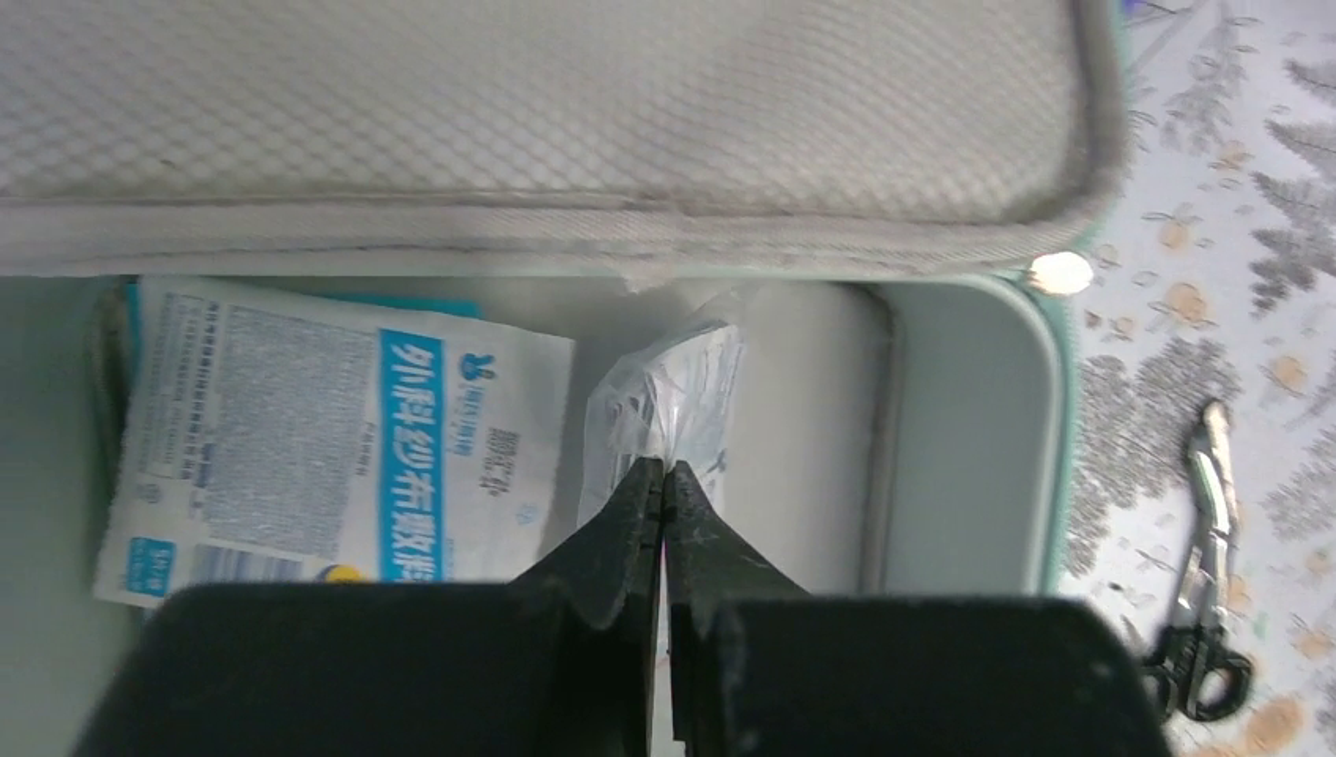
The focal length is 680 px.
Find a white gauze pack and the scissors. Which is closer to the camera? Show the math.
White gauze pack: at (341, 445), depth: about 17.8 cm
Scissors: at (1199, 674), depth: about 29.1 cm
Comparison: 17.8 < 29.1
Closer to the camera: white gauze pack
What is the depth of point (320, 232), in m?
0.111
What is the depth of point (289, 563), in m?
0.179
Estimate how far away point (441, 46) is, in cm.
12.2
